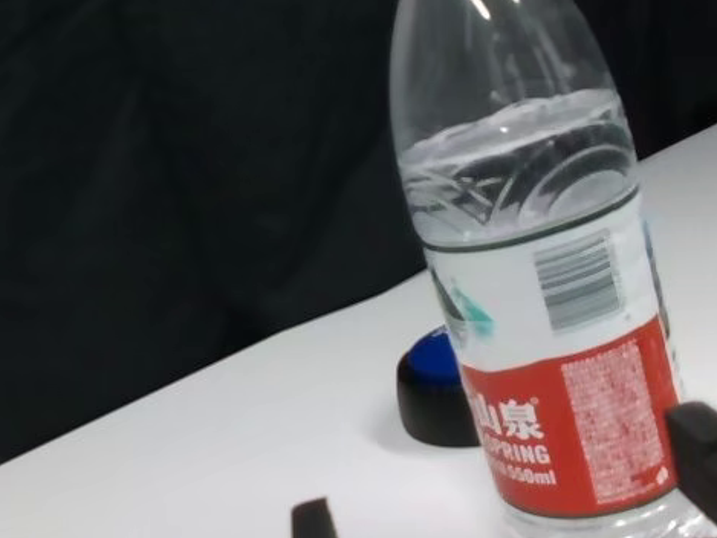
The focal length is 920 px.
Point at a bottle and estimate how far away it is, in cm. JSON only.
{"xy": [509, 119], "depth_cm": 24.2}
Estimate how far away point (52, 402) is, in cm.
59.3
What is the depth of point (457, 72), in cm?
24.6
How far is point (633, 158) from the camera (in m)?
0.255
